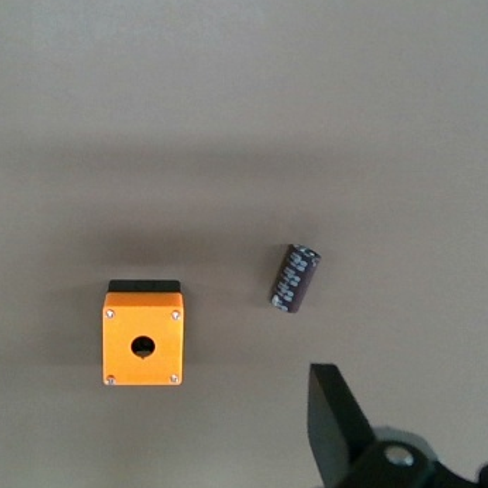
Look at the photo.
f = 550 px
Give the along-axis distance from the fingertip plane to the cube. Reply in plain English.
12.5 in ahead.
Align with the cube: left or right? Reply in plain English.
From what I can see, left.
